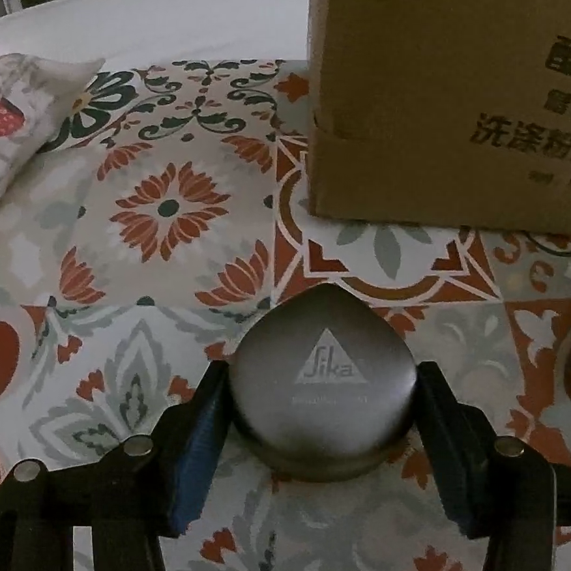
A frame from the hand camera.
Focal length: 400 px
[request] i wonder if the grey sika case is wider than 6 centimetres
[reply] Nope
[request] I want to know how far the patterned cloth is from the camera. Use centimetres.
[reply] 16.3 centimetres
